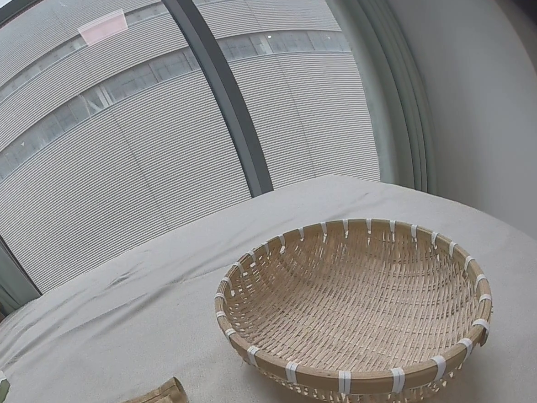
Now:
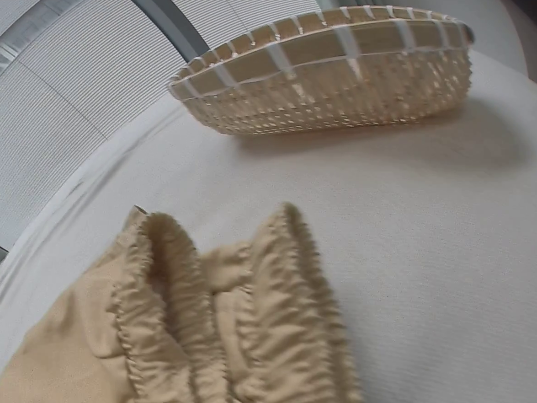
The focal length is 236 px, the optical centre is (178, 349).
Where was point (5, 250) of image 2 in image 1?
[38, 291]
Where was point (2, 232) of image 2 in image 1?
[41, 270]
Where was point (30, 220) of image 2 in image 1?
[69, 275]
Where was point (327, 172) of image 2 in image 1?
out of view
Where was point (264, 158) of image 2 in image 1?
[267, 393]
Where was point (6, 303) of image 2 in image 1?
[27, 363]
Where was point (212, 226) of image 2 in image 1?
out of view
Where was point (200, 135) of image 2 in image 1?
hidden
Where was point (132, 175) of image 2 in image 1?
[170, 319]
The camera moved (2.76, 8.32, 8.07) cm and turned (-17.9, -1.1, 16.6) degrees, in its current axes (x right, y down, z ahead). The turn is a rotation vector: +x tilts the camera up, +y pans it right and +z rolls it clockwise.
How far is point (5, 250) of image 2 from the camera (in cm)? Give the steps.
In image 1: (38, 291)
Lens distortion: too large to triangulate
Depth ≈ 105.9 cm
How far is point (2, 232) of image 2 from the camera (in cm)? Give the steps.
In image 1: (41, 270)
Lens distortion: too large to triangulate
Depth ≈ 100.4 cm
